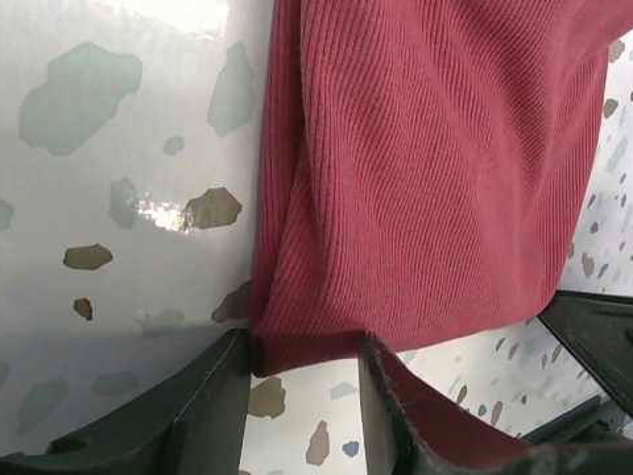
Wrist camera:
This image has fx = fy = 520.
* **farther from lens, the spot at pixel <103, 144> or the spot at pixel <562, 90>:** The spot at pixel <562, 90>
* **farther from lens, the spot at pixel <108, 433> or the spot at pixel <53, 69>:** The spot at pixel <53, 69>
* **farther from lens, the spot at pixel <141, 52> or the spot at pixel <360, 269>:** The spot at pixel <360, 269>
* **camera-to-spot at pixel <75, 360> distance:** 0.12 m
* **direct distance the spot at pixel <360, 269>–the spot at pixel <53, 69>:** 0.08 m
